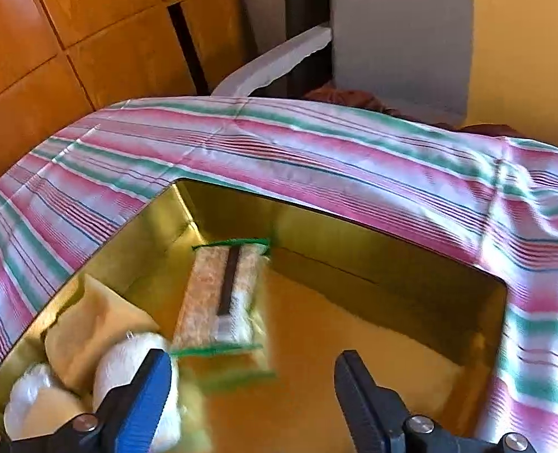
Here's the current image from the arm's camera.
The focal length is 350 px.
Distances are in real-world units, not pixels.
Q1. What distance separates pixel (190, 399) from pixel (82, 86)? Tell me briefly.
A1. Pixel (190, 399) and pixel (82, 86) sit about 90.3 cm from each other.

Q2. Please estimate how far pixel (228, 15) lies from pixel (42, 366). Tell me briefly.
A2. Pixel (228, 15) and pixel (42, 366) sit about 129.3 cm from each other.

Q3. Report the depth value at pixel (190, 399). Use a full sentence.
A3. From the viewpoint of this photo, pixel (190, 399) is 20.0 cm away.

